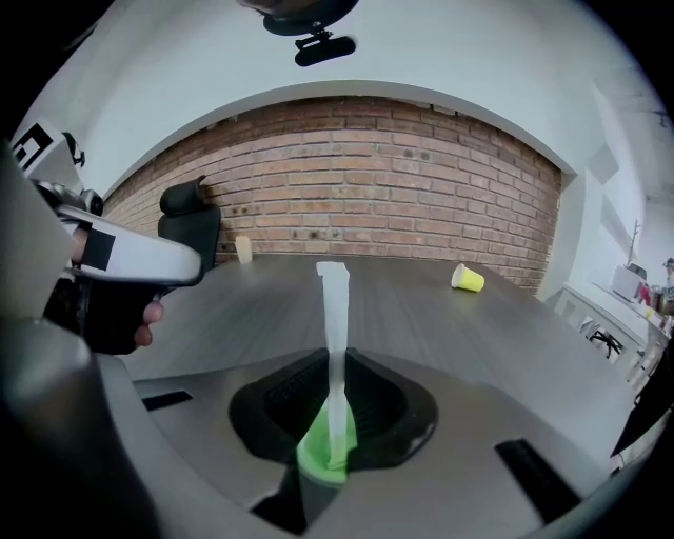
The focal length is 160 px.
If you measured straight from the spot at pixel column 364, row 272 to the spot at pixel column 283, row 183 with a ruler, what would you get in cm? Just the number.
48.9
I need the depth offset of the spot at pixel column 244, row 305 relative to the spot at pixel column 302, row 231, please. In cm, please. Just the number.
-33.6
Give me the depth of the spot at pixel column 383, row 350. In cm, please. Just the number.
23.1
